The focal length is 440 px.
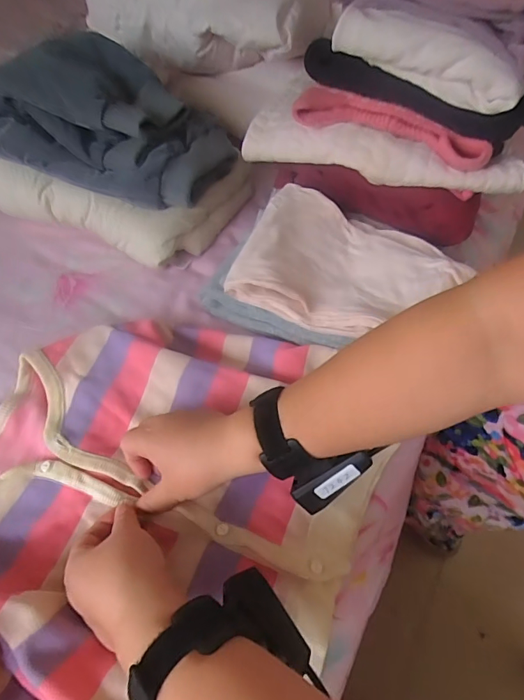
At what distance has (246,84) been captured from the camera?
2.147 ft

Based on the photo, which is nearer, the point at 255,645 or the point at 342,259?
the point at 255,645

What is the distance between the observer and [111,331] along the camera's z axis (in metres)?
0.453

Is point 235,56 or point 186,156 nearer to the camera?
point 186,156

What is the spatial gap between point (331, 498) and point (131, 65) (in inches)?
20.62

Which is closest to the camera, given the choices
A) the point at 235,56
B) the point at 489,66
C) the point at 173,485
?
the point at 173,485

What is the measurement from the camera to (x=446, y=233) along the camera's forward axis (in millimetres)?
507

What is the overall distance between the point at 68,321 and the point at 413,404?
408 millimetres

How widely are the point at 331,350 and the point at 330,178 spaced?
0.223m

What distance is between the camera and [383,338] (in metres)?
0.293

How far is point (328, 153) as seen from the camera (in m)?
0.493

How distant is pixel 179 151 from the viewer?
0.533 metres

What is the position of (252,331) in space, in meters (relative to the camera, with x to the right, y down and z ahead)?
(-0.010, -0.022, 0.512)

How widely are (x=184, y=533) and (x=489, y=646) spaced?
703 millimetres

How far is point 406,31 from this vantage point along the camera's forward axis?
42.2 centimetres

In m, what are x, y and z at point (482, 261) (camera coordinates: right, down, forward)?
(0.348, -0.140, 0.695)

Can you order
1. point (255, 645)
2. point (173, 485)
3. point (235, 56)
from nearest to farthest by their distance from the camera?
point (255, 645)
point (173, 485)
point (235, 56)

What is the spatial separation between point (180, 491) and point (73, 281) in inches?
13.28

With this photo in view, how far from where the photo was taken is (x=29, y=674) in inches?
11.43

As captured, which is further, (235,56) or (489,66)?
(235,56)

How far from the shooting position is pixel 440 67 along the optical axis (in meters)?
0.426

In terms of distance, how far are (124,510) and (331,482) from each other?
0.572 ft

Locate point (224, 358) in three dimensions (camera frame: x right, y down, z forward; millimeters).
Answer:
(-40, 9, 473)
